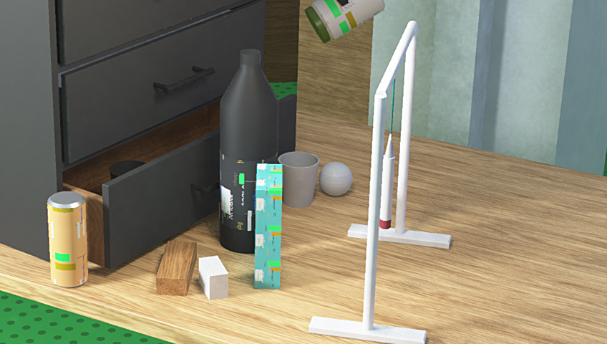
> Is the camera closer to the jar at pixel 341,16 than to the can at pixel 68,239?
no
> Does the point at 131,153 fall at a range of less than 450 centimeters from the camera?
yes
> camera to the bottle at pixel 245,150 distance pls
A rough figure will do.
204 centimeters
> What is the depth value of the block at pixel 176,268? A rough figure will do.
199 centimeters
> depth of the point at 493,294
A rough figure will do.
201 centimeters
> Give me the range from the camera to the point at 6,96. A rough figure will do.
200 centimeters
